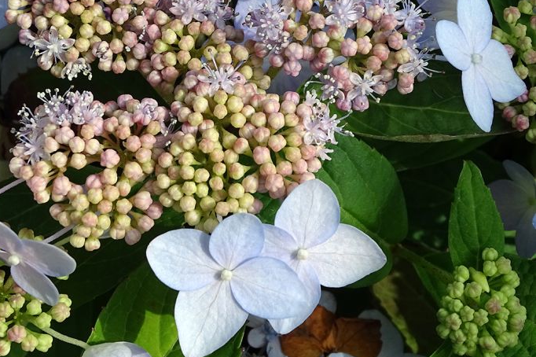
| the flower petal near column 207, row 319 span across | 15 mm |
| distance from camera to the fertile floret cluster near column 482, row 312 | 247 mm |
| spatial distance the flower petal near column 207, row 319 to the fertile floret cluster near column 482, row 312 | 56 mm |
